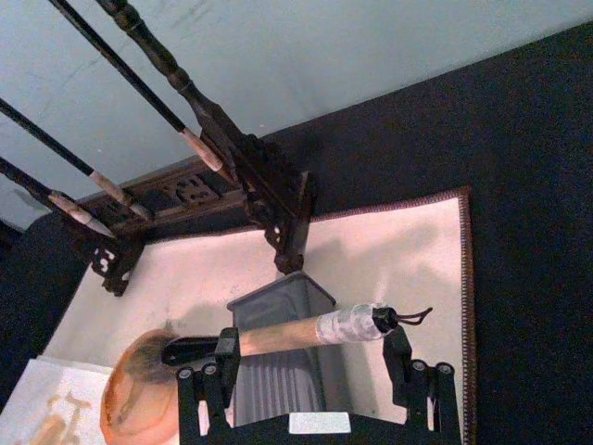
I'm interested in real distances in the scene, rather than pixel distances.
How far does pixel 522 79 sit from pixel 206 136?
0.252 metres

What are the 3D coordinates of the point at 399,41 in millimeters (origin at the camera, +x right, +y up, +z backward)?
(98, 169, -337)

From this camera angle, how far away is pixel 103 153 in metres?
0.583

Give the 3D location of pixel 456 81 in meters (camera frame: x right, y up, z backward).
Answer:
(0.147, 0.129, -0.330)

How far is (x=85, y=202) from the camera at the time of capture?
372mm

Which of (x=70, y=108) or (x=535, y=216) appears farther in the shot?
(x=70, y=108)

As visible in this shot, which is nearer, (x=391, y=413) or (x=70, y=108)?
(x=391, y=413)

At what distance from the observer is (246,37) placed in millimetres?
367

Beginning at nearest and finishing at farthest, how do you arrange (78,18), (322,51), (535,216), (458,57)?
(78,18)
(535,216)
(458,57)
(322,51)

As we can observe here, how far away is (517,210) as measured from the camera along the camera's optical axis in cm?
23.2

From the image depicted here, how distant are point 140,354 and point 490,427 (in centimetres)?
27.5

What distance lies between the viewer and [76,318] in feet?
1.519

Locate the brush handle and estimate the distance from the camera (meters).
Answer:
[278, 337], 0.183 meters

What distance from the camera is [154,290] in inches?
15.89

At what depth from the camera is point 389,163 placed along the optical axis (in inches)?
12.54

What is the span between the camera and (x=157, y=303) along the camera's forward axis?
38.7 cm

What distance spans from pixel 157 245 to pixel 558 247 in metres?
0.410

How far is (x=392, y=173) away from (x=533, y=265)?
0.132 m
